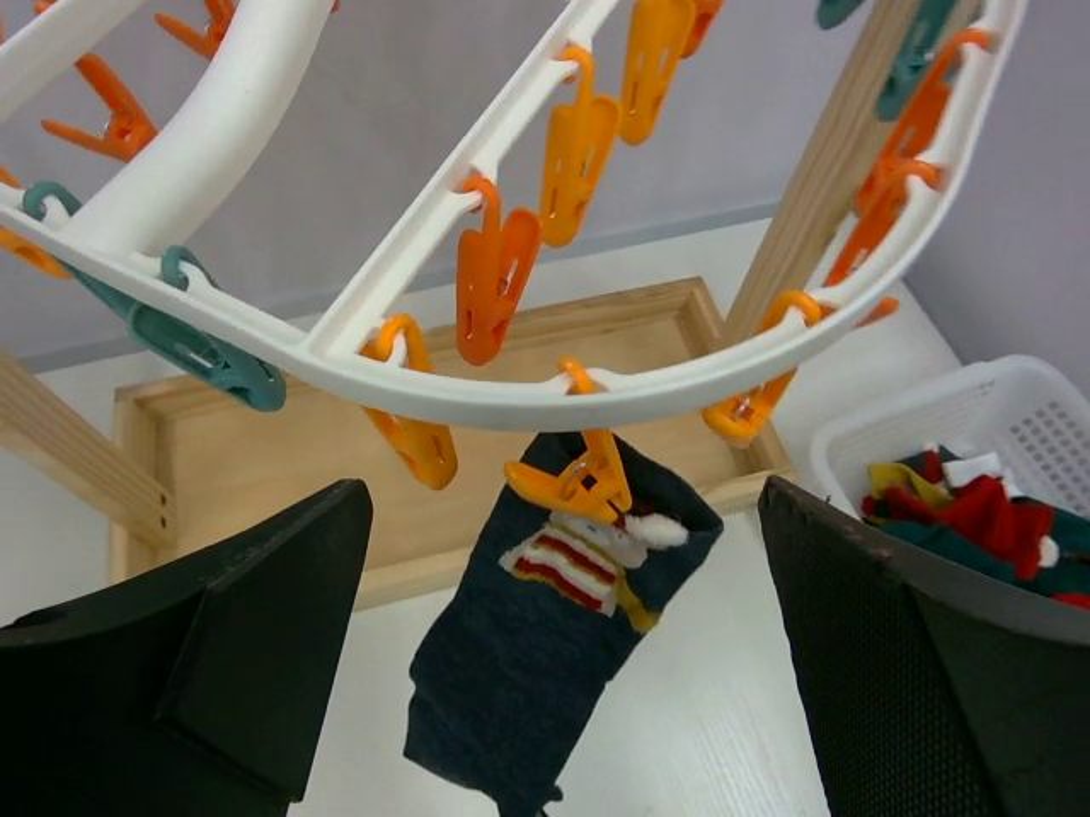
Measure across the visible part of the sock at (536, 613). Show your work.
Real size ≈ 7.3 cm
Edge pixels: (467, 571), (621, 665)
Size in the image = √((621 − 467)² + (665 − 571)²) = 180 px
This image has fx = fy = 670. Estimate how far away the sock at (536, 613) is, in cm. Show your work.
Distance from the camera = focal length × real size ÷ size in the image = 670 × 7.3 ÷ 180 = 27.2 cm
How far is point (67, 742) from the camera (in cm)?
6.3
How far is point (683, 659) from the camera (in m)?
0.55
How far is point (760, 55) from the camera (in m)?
0.64
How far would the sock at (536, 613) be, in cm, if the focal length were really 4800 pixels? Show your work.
Distance from the camera = focal length × real size ÷ size in the image = 4800 × 7.3 ÷ 180 = 194.7 cm
